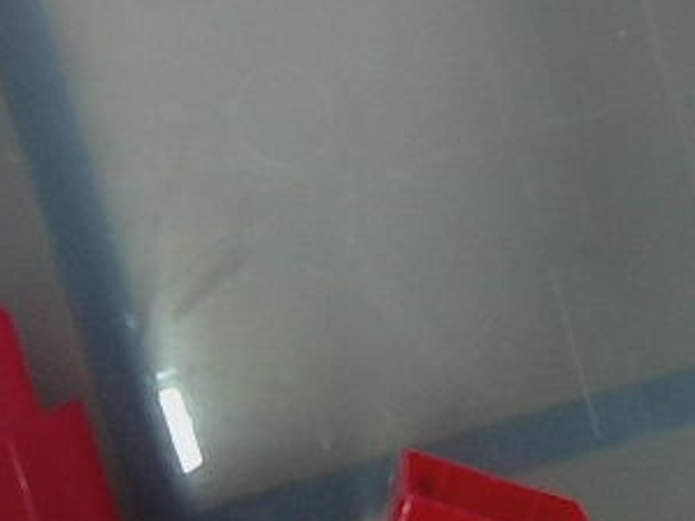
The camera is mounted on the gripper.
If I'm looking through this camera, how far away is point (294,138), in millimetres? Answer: 180 millimetres.
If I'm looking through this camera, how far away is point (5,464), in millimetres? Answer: 146 millimetres.
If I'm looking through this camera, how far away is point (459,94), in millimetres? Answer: 179 millimetres.
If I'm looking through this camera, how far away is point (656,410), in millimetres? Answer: 177 millimetres.
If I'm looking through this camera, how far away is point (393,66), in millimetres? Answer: 179 millimetres.
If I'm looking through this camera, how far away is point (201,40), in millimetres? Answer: 180 millimetres.
